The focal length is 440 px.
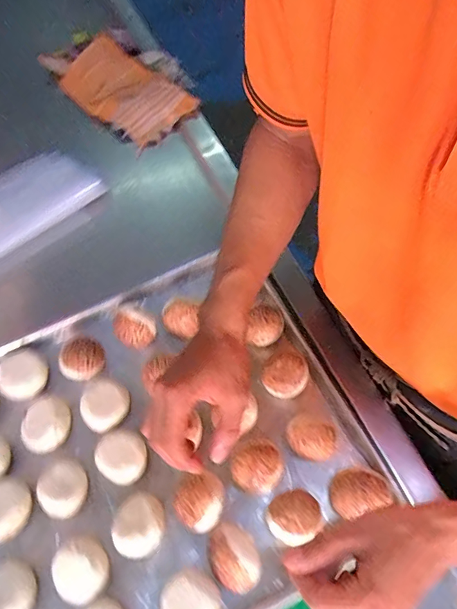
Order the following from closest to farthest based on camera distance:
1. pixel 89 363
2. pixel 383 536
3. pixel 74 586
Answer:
pixel 383 536
pixel 74 586
pixel 89 363

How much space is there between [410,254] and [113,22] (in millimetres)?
970

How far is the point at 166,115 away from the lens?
31.59 inches

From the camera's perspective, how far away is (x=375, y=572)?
312 millimetres

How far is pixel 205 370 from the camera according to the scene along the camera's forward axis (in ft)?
1.195

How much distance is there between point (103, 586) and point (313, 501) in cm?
22.7

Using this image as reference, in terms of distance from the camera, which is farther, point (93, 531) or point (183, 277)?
point (183, 277)

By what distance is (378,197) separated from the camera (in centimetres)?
31.6

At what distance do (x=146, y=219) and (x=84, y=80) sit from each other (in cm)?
32.1

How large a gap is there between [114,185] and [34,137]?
45.6 centimetres

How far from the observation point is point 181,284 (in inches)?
24.72

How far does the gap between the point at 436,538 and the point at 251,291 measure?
0.246 meters

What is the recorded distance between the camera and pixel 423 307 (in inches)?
13.11

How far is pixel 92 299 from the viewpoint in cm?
78.2

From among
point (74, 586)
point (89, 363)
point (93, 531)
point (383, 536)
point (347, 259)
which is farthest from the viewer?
point (89, 363)

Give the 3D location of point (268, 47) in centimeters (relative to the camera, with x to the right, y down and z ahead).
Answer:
(3.0, -19.7, 33.7)

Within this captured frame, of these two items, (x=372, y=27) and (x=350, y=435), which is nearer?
(x=372, y=27)

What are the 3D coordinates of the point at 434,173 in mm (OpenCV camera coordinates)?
(121, -77, 259)

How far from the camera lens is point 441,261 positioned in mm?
295

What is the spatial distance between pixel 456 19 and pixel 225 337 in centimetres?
26.6

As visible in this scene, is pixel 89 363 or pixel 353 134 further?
pixel 89 363

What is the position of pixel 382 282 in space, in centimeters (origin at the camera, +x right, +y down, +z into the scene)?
(12.8, -1.8, 36.3)

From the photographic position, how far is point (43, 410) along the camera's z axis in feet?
1.710
